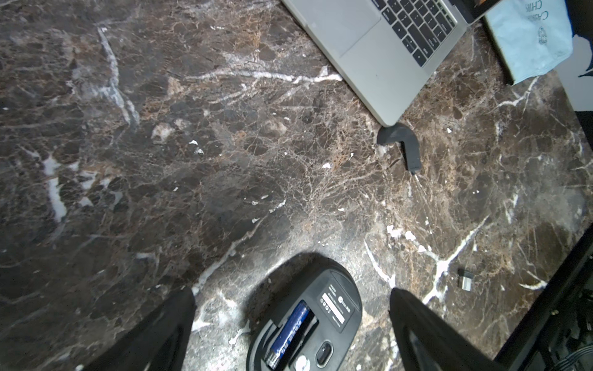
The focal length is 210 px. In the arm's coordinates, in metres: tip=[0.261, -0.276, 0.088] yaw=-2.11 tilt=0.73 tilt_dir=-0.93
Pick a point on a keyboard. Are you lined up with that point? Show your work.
Keyboard: pixel (418, 19)
Spot straight below the gripper: (261, 267)
Gap right in the picture ≈ 0.179 m
Gap up in the picture ≈ 0.255 m
Picture right, in the arm's axes = (cos(yaw), sin(yaw)) = (cos(-2.11), sin(-2.11)) = (-0.513, -0.858)
Picture up, in the arm's axes = (-sin(yaw), cos(yaw)) = (0.858, -0.513)
Move = gap right * picture right + gap up * picture up = 0.179 * (-0.513, -0.858) + 0.255 * (0.858, -0.513) = (0.127, -0.284) m
Target = tip + move = (0.261, -0.276) + (0.127, -0.284) = (0.388, -0.560) m
Length of the move = sqrt(0.127^2 + (-0.284)^2) = 0.311 m
Lined up (within 0.02 m)? 0.311 >= 0.02, so no
